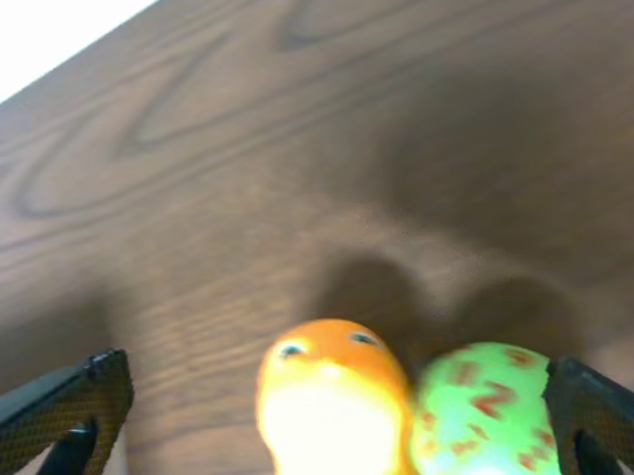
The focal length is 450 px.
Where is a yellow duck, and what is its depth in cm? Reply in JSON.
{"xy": [334, 419], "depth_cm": 15.5}
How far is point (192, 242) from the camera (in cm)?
27.2
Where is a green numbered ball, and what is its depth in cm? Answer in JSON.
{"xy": [480, 424], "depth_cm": 13.8}
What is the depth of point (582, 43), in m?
0.217
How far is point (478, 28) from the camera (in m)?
0.238
